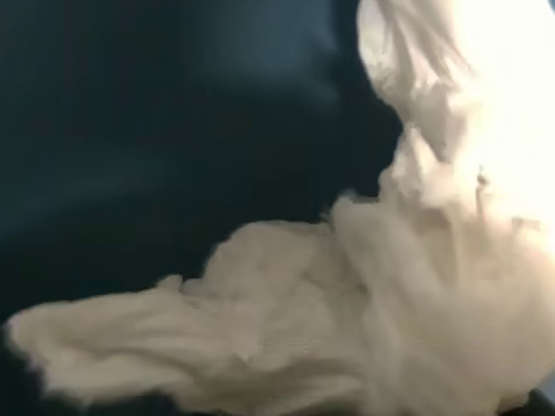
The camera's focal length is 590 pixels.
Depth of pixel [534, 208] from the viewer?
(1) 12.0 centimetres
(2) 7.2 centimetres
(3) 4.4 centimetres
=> 2
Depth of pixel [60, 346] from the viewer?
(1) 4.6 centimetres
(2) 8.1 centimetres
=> 2
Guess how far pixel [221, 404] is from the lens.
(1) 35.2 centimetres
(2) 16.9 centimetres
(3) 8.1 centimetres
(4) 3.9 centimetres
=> 3
